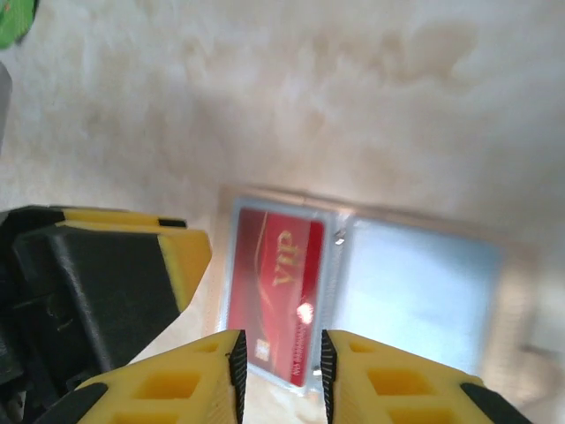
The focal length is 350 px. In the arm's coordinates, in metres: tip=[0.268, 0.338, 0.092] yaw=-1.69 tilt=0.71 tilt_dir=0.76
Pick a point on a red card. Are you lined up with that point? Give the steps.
Red card: pixel (277, 246)
Going straight down, the gripper lands at: (382, 287)
Offset right in the image ≈ -0.052 m
Offset up in the image ≈ 0.018 m
Image right, in the arm's axes = (cos(yaw), sin(yaw)) = (cos(-1.69), sin(-1.69)) = (-0.119, -0.993)
Image up, in the arm's axes = (-sin(yaw), cos(yaw)) = (0.993, -0.119)
Move = offset right * image right + offset up * image up = -0.052 * (-0.119, -0.993) + 0.018 * (0.993, -0.119) = (0.024, 0.049) m
New position = tip + move = (0.268, 0.338) + (0.024, 0.049) = (0.292, 0.387) m
Distance to move = sqrt(0.024^2 + 0.049^2) = 0.055 m
Lined up (within 0.02 m)? 0.055 >= 0.02, so no
